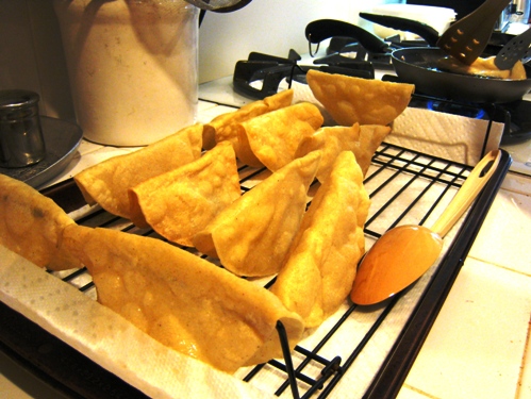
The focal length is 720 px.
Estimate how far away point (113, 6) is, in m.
0.672
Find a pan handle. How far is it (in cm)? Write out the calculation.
Location: (344, 31)
Edges: (307, 26), (388, 46)
Apparent span = sqrt((388 - 307)**2 + (46 - 26)**2) = 83 px
Actual span ~ 12.4 cm
Distance from the camera = focal length * actual span / apparent span = 720 * 12.4 / 83 = 107.6 cm
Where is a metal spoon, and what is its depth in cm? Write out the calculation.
Location: (414, 244)
Edges: (354, 302), (500, 155)
Apparent span = sqrt((500 - 354)**2 + (302 - 155)**2) = 207 px
Actual span ~ 16.2 cm
Distance from the camera = focal length * actual span / apparent span = 720 * 16.2 / 207 = 56.3 cm
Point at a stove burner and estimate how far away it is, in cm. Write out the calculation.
Location: (288, 71)
Edges: (233, 77), (371, 64)
Apparent span = sqrt((371 - 233)**2 + (77 - 64)**2) = 139 px
Actual span ~ 18.7 cm
Distance from the camera = focal length * actual span / apparent span = 720 * 18.7 / 139 = 96.9 cm
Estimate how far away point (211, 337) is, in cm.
47.2
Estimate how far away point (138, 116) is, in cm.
73.3
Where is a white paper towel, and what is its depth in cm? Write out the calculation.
Location: (430, 130)
Edges: (283, 87), (498, 147)
Apparent span = sqrt((498 - 283)**2 + (147 - 87)**2) = 223 px
Actual span ~ 23.9 cm
Distance from the camera = focal length * actual span / apparent span = 720 * 23.9 / 223 = 77.2 cm
